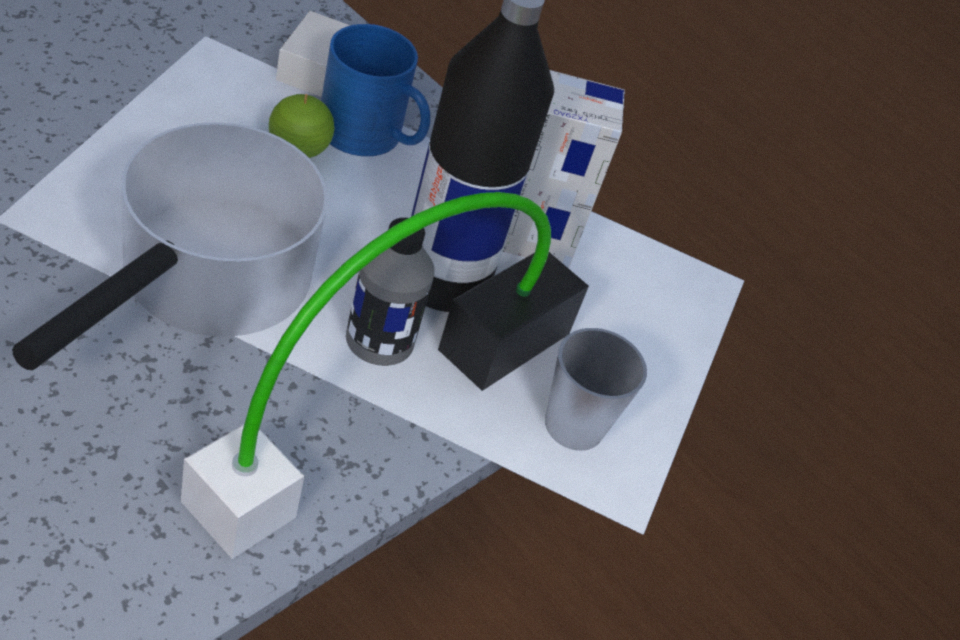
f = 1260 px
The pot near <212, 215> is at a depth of one hundred sixteen centimetres.
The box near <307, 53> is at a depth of one hundred twenty-nine centimetres.
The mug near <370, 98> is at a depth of one hundred twenty-two centimetres.
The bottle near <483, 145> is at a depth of one hundred one centimetres.
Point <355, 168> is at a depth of one hundred twenty-five centimetres.
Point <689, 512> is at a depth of two hundred eight centimetres.
